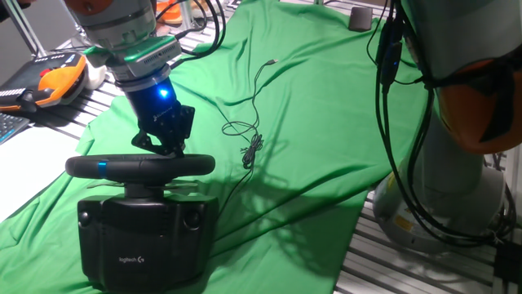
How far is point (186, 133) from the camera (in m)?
0.677
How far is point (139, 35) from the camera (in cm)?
53.0
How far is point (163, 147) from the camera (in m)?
0.656
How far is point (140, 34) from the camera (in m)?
0.530
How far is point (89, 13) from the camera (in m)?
0.491
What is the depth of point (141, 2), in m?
0.512
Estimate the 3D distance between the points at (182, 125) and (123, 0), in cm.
25.4
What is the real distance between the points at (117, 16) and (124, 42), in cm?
3.8
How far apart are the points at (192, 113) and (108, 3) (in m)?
0.242
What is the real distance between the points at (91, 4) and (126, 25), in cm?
4.7
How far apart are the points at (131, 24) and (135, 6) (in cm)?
2.4
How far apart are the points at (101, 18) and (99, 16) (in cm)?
0.3
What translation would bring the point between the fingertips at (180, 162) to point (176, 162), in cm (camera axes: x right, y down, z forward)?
-0.4, -0.2, -1.7
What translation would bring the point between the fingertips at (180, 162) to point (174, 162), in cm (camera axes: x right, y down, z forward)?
-0.6, -0.1, -2.0
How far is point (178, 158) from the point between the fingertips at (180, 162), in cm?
2.4
